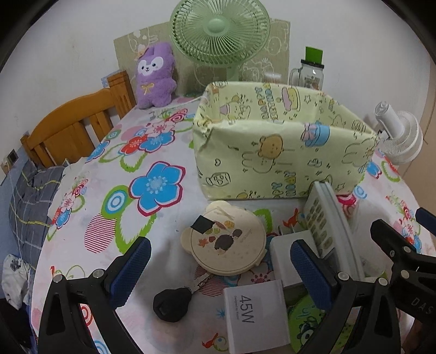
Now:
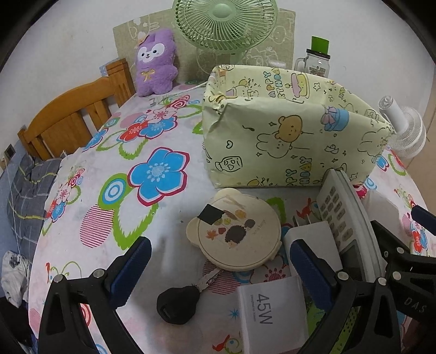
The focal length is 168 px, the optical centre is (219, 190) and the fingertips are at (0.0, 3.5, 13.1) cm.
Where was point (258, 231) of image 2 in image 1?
[244, 240]
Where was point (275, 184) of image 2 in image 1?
[262, 197]
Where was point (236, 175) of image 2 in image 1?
[225, 189]
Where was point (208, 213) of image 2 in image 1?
[200, 223]
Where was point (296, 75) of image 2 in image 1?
[287, 89]
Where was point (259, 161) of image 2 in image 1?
[246, 176]
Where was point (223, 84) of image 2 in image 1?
[217, 100]
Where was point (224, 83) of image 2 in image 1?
[217, 99]
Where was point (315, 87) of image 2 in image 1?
[306, 100]
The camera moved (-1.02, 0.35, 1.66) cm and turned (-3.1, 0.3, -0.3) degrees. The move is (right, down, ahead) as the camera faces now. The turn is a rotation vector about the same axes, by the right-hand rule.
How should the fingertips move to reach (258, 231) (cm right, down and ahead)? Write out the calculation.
Same point in image 1: (244, 240)
Lens distortion: small
Corrected for the turn = (244, 240) rotated by (3.1, -0.3, 0.3) degrees = (243, 230)
Shift in x = 243 - 258 = -15 px
Pixels from centre = 243 - 219 = 24 px
Depth = (focal length × move right - pixels from centre × move ahead) / shift = (168 × (-1.02) - 24 × 1.66) / (-15) = (-171.36 - 39.84) / (-15) = -211.2 / (-15) = 14.1 cm
Right of the camera ≈ 3.4 cm
Down from the camera ≈ 3.6 cm
From the fingertips = (right, down, depth) - fingertips = (3.4, 3.6, 14.1) - (0.0, 3.5, 13.1) = (3.4, 0.1, 1.0) cm
Between the fingers? maybe
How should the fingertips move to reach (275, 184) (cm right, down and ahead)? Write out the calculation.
Same point in image 1: (262, 197)
Lens distortion: small
Corrected for the turn = (262, 197) rotated by (3.1, -0.3, 0.3) degrees = (261, 188)
Shift in x = 261 - 275 = -14 px
Pixels from centre = 261 - 219 = 42 px
Depth = (focal length × move right - pixels from centre × move ahead) / shift = (168 × (-1.02) - 42 × 1.66) / (-14) = (-171.36 - 69.72) / (-14) = -241.08 / (-14) = 17.2 cm
Right of the camera ≈ 5.9 cm
Down from the camera ≈ -0.6 cm
From the fingertips = (right, down, depth) - fingertips = (5.9, -0.6, 17.2) - (0.0, 3.5, 13.1) = (5.9, -4.1, 4.1) cm
Between the fingers? no
